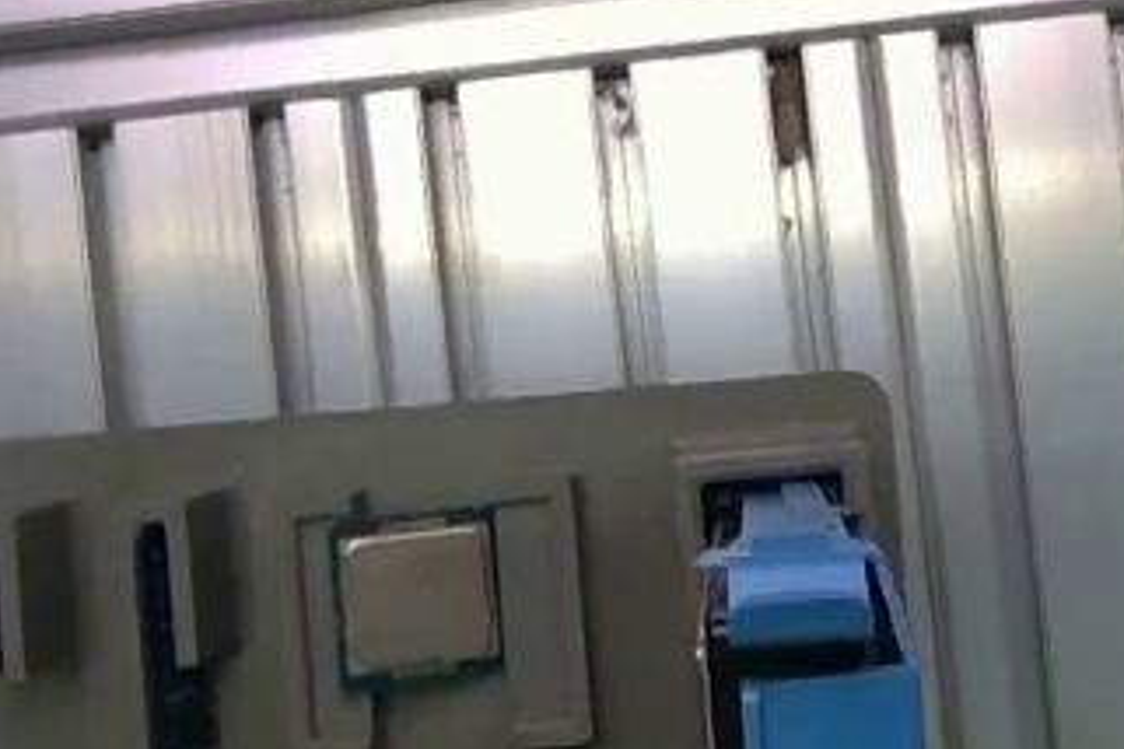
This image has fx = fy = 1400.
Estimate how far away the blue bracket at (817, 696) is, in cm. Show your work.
Physical size ≈ 2.1 cm
Endpoints: (741, 709), (920, 679)
Size in the image = √((920 − 741)² + (709 − 679)²) = 181 px
Distance = focal length × physical size / size in the image = 1400 × 2.1 / 181 = 16.2 cm
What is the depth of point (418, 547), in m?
0.300
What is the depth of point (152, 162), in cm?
32.0
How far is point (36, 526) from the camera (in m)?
0.295
